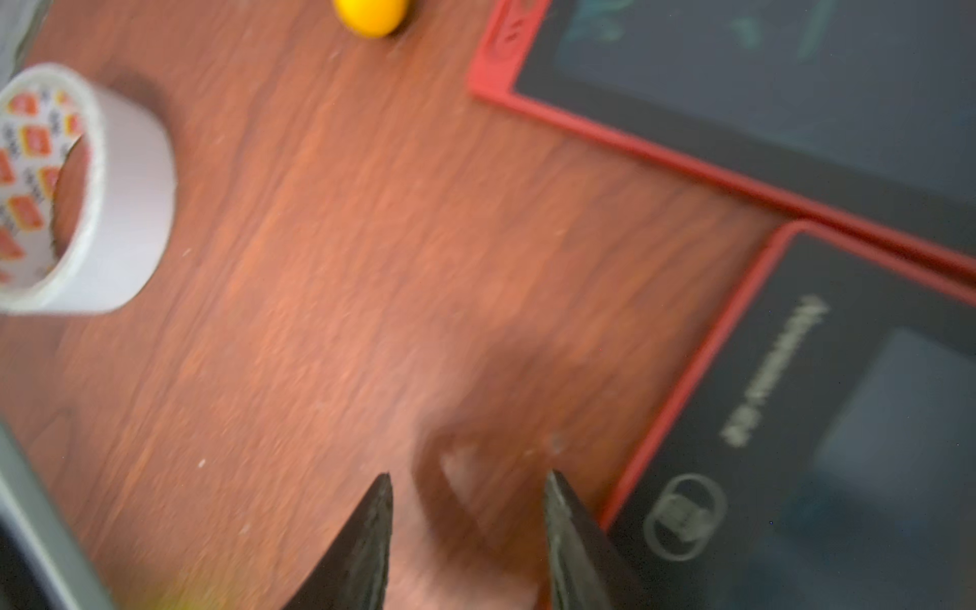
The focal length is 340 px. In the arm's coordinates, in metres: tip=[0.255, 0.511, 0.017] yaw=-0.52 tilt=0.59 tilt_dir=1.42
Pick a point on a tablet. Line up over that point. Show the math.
Tablet: at (844, 422)
Going straight down, the gripper lands at: (483, 485)
Gap right in the image ≈ 0.086 m
Gap up in the image ≈ 0.024 m
Image right, in the arm's axes = (cos(yaw), sin(yaw)) = (cos(-0.52), sin(-0.52)) = (0.868, -0.497)
Image up, in the arm's axes = (-sin(yaw), cos(yaw)) = (0.497, 0.868)
Move = gap right × image right + gap up × image up = 0.086 × (0.868, -0.497) + 0.024 × (0.497, 0.868) = (0.087, -0.022) m
New position = tip + move = (0.255, 0.511) + (0.087, -0.022) = (0.342, 0.489) m
Length of the move = √(0.087² + (-0.022)²) = 0.090 m
Lined up already (within 0.02 m)? 0.090 ≥ 0.02, so no
